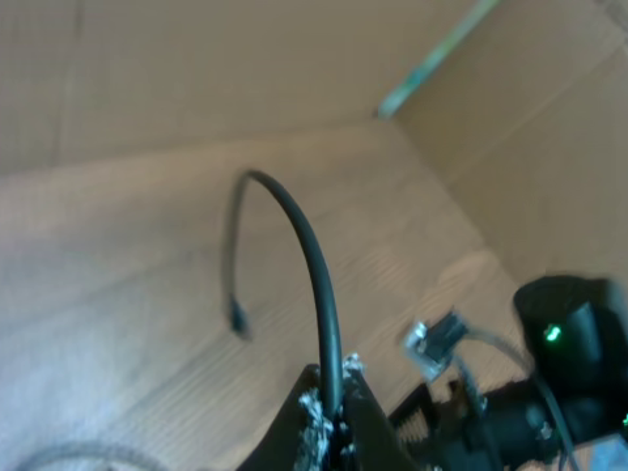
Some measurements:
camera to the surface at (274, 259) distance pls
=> Roughly 59.5 cm from the viewpoint.
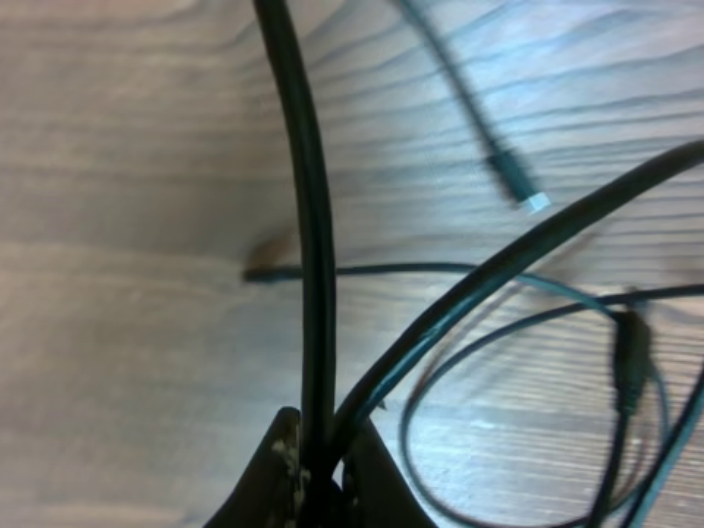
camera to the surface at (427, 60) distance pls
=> Roughly 20.6 cm from the viewpoint.
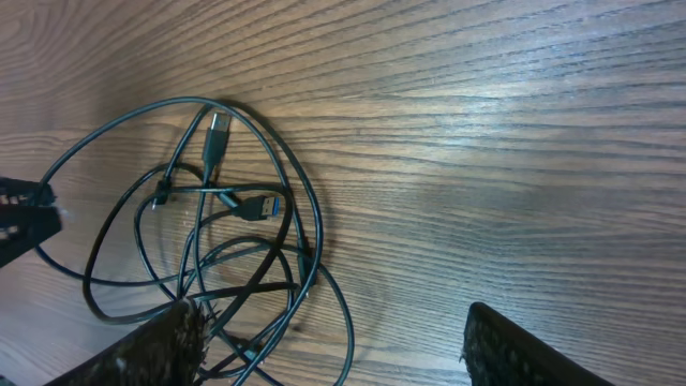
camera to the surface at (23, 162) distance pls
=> Roughly 43.7 cm from the viewpoint.
